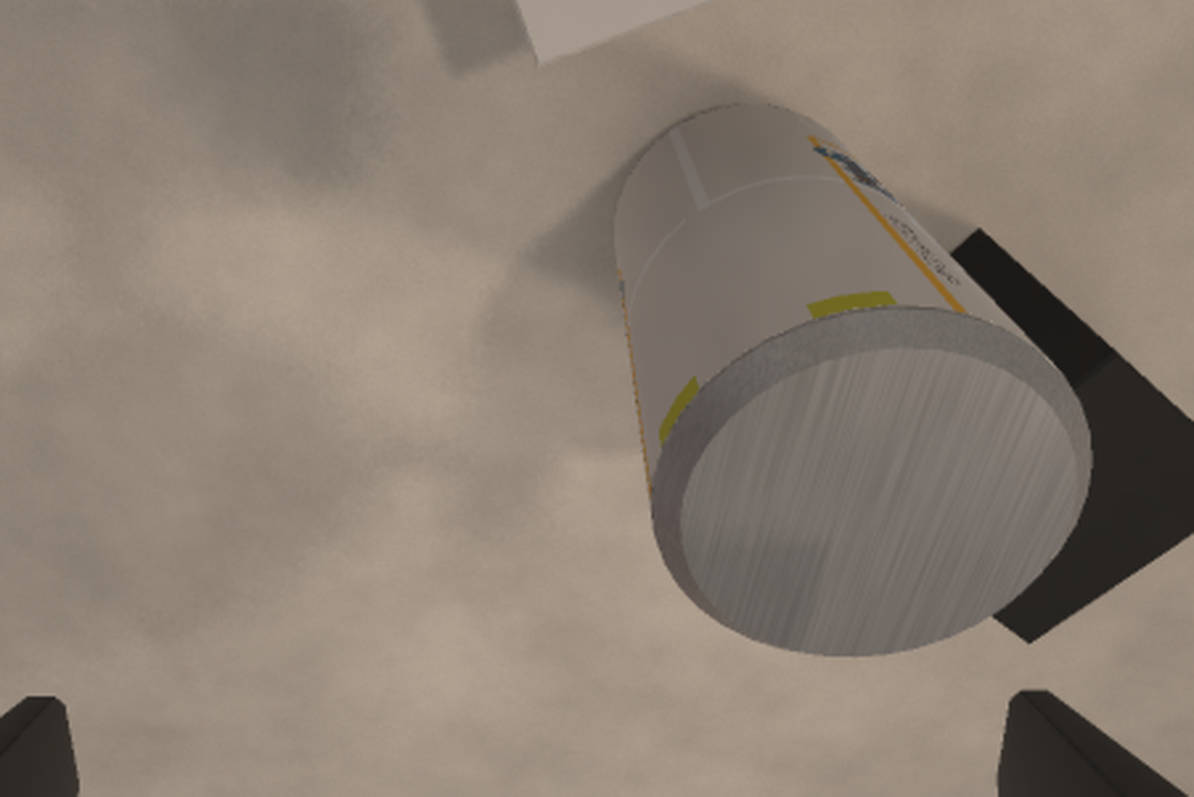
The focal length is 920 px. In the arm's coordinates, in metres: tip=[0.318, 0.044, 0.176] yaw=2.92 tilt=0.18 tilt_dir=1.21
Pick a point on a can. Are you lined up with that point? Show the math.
Can: pixel (829, 398)
Spot straight below the gripper: (551, 219)
Offset right in the picture ≈ 0.040 m
Offset up in the picture ≈ 0.020 m, after correcting for the viewing angle (in raw pixels, the point is below the landing spot)
Picture right, in the arm's axes = (cos(yaw), sin(yaw)) = (cos(2.92), sin(2.92)) = (-0.976, 0.220)
Picture up, in the arm's axes = (-sin(yaw), cos(yaw)) = (-0.220, -0.976)
Move = offset right × picture right + offset up × picture up = 0.040 × (-0.976, 0.220) + 0.020 × (-0.220, -0.976) = (-0.043, -0.011) m
New position = tip + move = (0.318, 0.044) + (-0.043, -0.011) = (0.275, 0.033) m
Length of the move = √((-0.043)² + (-0.011)²) = 0.044 m
Lined up (within 0.02 m)? 0.044 ≥ 0.02, so no
